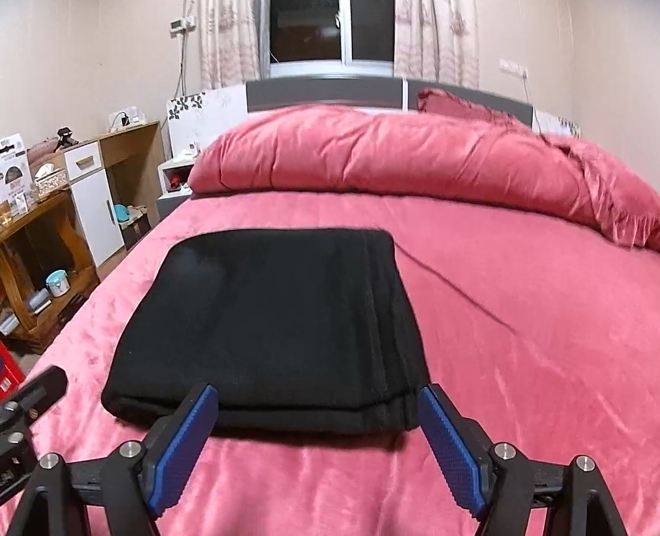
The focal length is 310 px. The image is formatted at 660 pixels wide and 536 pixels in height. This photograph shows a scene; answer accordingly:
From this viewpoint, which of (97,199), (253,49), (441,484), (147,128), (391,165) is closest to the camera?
(441,484)

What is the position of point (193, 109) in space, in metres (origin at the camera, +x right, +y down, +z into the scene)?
(-0.848, -1.037, 1.651)

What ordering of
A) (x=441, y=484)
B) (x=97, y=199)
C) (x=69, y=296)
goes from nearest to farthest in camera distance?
1. (x=441, y=484)
2. (x=69, y=296)
3. (x=97, y=199)

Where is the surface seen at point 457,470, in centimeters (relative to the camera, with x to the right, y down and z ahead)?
(3.8, 5.7, 7.0)

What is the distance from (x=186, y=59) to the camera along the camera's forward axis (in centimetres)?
157.8

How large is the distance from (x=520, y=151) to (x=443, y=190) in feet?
0.868

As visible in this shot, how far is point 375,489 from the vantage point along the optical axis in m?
0.183

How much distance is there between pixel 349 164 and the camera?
2.267ft

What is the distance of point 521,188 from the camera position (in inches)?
25.72

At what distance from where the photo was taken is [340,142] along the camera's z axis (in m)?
0.691

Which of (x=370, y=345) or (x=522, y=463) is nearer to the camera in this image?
(x=522, y=463)

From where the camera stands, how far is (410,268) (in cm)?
43.1

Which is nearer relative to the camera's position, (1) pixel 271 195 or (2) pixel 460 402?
(2) pixel 460 402

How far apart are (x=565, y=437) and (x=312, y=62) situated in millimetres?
2214

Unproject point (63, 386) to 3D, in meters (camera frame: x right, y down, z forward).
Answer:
(-0.145, 0.060, 0.112)

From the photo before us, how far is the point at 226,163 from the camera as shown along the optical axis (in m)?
0.712

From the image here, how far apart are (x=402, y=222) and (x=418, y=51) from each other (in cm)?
162.9

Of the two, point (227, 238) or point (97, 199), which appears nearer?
point (227, 238)

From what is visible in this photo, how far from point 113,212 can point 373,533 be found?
1.807m

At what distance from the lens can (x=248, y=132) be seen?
715mm

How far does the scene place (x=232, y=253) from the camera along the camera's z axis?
12.62 inches

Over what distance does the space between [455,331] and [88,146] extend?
1.727 metres

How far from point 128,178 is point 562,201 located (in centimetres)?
253.8
